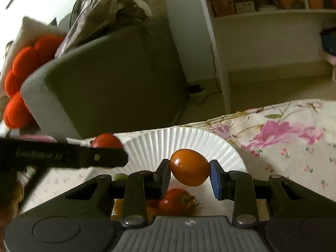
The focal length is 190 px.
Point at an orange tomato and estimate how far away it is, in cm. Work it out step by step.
Location: (190, 167)
Edge pixels: (185, 185), (193, 150)
Span in pixels = sqrt((193 - 185)**2 + (185 - 150)**2) = 36 px
True span ~ 2.7 cm
Depth = focal length * true span / span in pixels = 190 * 2.7 / 36 = 14.2 cm
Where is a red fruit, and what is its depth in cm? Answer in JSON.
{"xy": [174, 202], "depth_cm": 17.6}
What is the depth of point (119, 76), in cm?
51.9
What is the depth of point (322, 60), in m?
0.949
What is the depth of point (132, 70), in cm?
57.7
